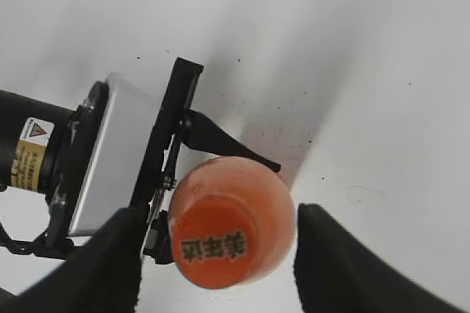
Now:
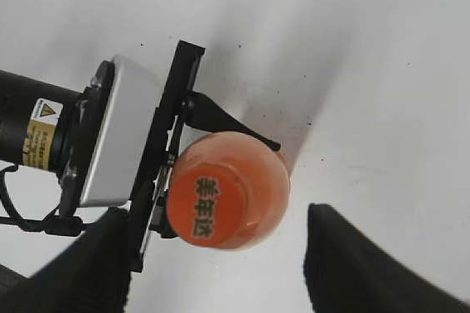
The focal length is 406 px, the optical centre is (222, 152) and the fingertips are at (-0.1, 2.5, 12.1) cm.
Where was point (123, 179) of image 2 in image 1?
[118, 198]
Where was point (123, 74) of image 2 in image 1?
[118, 95]
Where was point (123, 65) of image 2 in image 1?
[117, 86]
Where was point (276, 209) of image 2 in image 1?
[284, 241]
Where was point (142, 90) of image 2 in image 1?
[137, 113]
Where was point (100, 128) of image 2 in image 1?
[92, 152]
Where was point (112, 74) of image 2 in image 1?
[105, 96]
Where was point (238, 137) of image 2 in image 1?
[241, 164]
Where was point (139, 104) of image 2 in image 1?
[134, 128]
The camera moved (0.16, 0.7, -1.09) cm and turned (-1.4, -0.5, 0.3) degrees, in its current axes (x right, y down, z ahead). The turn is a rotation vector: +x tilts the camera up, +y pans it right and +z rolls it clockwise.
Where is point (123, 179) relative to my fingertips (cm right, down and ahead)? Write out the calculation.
In image 1: (118, 198)
Lens distortion: small
Without the rotation = (118, 198) rotated by (1.4, 0.5, -0.3) degrees = (122, 188)
Disparity in y = 188 - 179 = 9 px, too small to triangulate
Depth by eye ≈ 19.1 cm
Right of the camera = (x - centre x) × depth / focal length = (123 - 222) × 19.1 / 406 = -4.7 cm
Down from the camera = (y - centre y) × depth / focal length = (179 - 152) × 19.1 / 406 = 1.3 cm
From the fingertips = (right, down, depth) - fingertips = (-4.7, 1.3, 19.1) - (-0.1, 2.5, 12.1) = (-4.6, -1.2, 7.0) cm
Would the fingertips close on that exact spot? no
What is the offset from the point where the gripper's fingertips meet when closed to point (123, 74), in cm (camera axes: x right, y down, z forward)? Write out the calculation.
In image 1: (118, 95)
Lens distortion: small
Without the rotation = (118, 95) rotated by (1.4, 0.5, -0.3) degrees = (121, 86)
Disparity in y = 86 - 74 = 12 px
Pixels from centre = 86 - 152 = -66 px
Depth = (focal length × move down - pixels from centre × move ahead) / disparity = (406 × 0.7 - (-66) × (-1.09)) / 12 = (284.2 - 71.94) / 12 = 212.26 / 12 = 17.7 cm
Right of the camera = (x - centre x) × depth / focal length = (123 - 222) × 17.7 / 406 = -4.3 cm
Down from the camera = (y - centre y) × depth / focal length = (74 - 152) × 17.7 / 406 = -3.4 cm
From the fingertips = (right, down, depth) - fingertips = (-4.3, -3.4, 17.7) - (-0.1, 2.5, 12.1) = (-4.2, -5.9, 5.6) cm
Would the fingertips close on that exact spot? no
